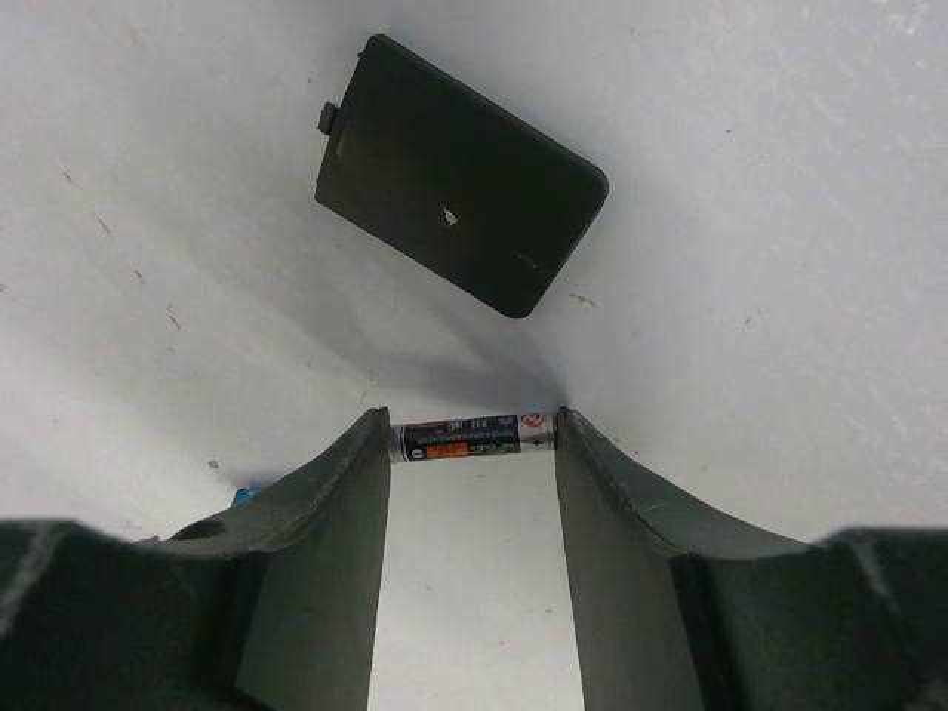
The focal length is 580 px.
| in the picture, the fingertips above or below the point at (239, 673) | Above. |
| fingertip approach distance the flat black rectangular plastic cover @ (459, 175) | 2.3 centimeters. |
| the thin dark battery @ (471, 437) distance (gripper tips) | 0.4 centimeters. |
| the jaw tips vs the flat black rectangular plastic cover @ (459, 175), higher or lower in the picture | Lower. |
